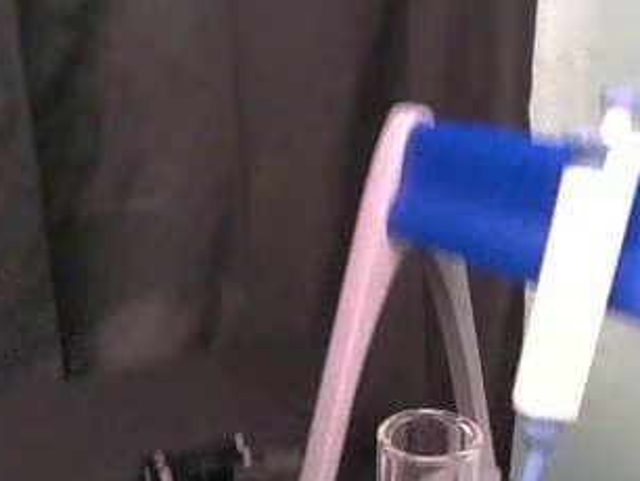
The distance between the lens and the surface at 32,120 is 70.3 centimetres.
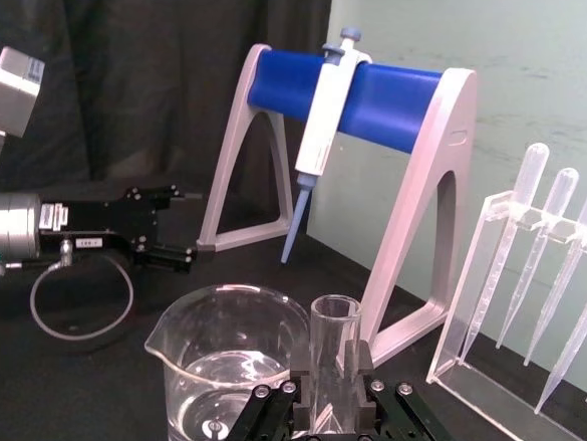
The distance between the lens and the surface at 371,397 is 13.6 centimetres.
